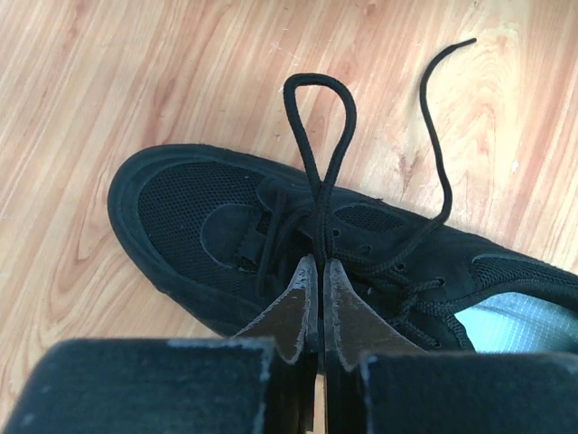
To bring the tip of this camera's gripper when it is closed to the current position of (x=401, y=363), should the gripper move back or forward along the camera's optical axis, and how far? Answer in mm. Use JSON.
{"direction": "back", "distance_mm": 116}

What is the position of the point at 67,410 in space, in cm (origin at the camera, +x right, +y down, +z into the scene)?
(-1.8, 1.5, 3.2)

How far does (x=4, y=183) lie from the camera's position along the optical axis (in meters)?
0.26

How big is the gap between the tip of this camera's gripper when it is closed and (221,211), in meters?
0.06

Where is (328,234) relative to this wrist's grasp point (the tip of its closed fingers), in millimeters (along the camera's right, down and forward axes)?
(3, -12, 7)

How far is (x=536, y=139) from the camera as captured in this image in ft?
0.78

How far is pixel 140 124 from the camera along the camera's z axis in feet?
0.85

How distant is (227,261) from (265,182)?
39mm

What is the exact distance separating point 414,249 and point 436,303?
2.3cm

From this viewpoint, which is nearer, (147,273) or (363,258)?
(363,258)

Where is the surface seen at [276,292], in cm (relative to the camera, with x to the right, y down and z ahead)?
(-0.5, 3.2, 16.8)

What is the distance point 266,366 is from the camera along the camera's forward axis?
1.32 inches

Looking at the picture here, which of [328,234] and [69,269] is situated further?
[69,269]

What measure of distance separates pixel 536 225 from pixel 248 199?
0.18m

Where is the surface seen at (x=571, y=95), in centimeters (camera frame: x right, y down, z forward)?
(18.7, -8.1, 24.1)

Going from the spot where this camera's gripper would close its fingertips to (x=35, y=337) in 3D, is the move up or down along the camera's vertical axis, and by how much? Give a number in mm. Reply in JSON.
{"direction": "down", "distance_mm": 54}

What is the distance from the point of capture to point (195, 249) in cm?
18.0

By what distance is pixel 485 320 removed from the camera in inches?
6.79

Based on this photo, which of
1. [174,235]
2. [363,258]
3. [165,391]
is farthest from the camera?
[174,235]

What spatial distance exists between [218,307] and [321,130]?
0.427 ft

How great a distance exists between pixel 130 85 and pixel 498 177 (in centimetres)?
24.6

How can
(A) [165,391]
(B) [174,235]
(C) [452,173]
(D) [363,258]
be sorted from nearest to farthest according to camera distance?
(A) [165,391] → (D) [363,258] → (B) [174,235] → (C) [452,173]

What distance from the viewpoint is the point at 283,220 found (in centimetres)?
16.6

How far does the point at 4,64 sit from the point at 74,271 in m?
0.14

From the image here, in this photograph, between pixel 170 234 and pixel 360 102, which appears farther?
pixel 360 102

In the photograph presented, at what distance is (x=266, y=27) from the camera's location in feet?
0.86

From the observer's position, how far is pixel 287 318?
89 mm
